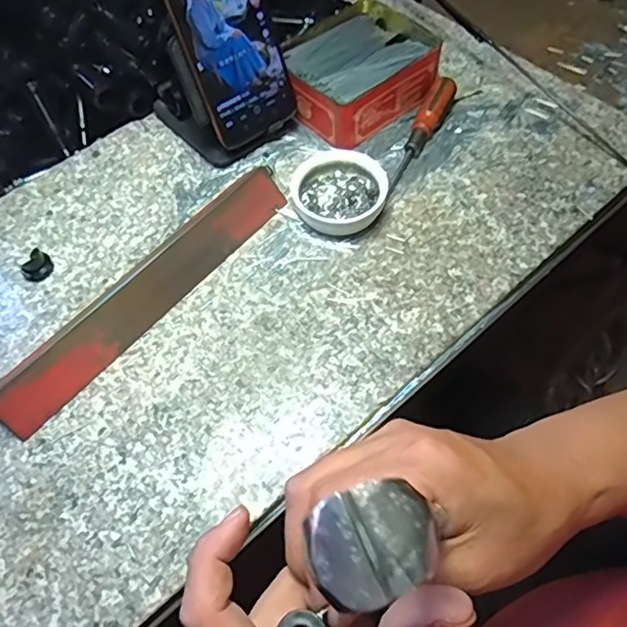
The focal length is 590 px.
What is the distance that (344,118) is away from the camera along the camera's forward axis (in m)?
0.486

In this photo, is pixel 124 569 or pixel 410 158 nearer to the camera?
pixel 124 569

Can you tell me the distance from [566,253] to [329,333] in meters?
0.197

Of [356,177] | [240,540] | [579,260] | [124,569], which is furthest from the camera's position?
[579,260]

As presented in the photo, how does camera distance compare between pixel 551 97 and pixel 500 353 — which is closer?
pixel 551 97

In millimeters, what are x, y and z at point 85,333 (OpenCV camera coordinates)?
(-157, 14, 399)

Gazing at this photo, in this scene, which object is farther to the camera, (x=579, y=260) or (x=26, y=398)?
(x=579, y=260)

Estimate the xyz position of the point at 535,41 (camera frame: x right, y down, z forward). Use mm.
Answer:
(235, -288, 633)

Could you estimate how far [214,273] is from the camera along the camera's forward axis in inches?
17.49

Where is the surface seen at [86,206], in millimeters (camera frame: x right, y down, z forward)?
(-191, -90, 490)

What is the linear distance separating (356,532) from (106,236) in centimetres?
41.8

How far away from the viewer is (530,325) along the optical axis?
916mm

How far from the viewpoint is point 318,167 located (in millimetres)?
479

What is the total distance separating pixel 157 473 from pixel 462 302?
239 millimetres

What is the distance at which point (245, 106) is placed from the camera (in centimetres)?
48.1

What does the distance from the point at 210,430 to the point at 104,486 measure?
7.3cm

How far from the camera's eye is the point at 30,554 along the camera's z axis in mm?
341

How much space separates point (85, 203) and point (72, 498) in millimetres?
251

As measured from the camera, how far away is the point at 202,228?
446 mm

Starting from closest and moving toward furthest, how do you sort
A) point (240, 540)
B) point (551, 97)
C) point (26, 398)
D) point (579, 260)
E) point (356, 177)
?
1. point (240, 540)
2. point (26, 398)
3. point (356, 177)
4. point (551, 97)
5. point (579, 260)

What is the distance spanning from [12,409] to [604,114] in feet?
1.743

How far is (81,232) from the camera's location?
475 mm

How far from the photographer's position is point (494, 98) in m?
0.539
